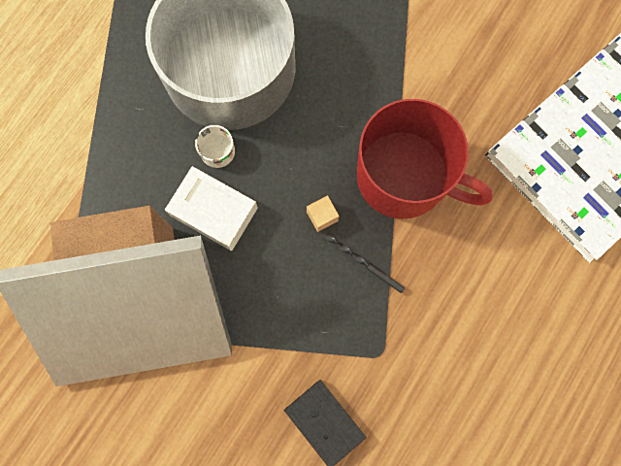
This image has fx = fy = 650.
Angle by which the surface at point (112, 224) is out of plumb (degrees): 90
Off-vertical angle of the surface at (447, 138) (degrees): 2
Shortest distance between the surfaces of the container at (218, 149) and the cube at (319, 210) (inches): 3.5
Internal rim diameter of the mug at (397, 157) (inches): 3.5
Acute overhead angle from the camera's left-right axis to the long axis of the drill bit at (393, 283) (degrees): 36
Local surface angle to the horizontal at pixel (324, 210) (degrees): 0
